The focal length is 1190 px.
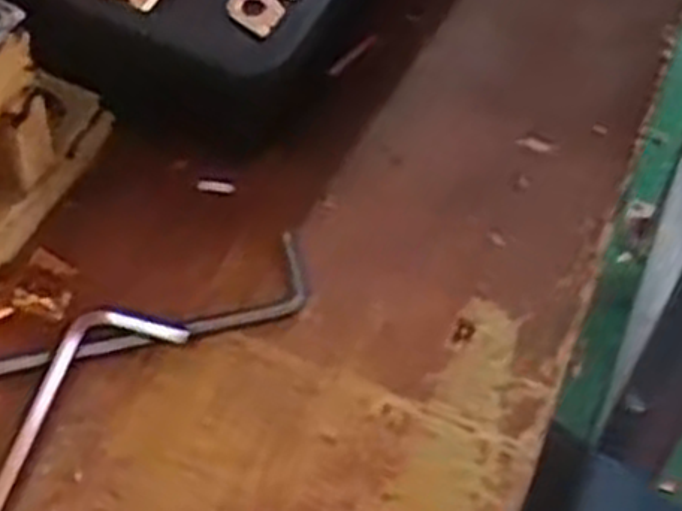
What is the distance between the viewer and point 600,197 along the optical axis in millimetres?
407

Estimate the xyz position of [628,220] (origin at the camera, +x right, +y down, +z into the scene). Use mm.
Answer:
(281, -35, 1176)

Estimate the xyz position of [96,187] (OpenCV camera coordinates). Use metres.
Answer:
(-0.083, -0.023, 0.397)

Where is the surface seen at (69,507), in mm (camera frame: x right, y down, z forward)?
(-77, 71, 334)

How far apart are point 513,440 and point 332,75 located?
0.15 metres

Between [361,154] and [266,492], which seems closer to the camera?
[266,492]

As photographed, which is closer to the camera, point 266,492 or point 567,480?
point 266,492

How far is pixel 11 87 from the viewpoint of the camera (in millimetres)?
341

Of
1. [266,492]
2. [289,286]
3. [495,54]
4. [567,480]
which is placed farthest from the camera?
[567,480]

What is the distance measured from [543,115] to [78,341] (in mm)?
190

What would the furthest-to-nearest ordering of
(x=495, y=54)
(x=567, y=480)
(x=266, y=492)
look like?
1. (x=567, y=480)
2. (x=495, y=54)
3. (x=266, y=492)

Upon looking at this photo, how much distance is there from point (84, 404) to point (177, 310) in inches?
1.68

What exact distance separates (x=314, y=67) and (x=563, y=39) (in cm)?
10.9

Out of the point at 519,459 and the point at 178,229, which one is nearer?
the point at 519,459

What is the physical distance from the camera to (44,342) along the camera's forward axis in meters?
0.36

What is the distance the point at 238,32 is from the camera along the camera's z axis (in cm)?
44.0

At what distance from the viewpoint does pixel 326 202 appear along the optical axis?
0.40m

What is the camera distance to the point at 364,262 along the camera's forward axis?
0.39 meters

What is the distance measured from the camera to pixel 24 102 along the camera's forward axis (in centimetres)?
34.9

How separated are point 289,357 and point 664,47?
0.648 ft

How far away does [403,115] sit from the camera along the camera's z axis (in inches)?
17.00

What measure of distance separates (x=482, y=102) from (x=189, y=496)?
0.19m

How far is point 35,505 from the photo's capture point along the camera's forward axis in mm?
333
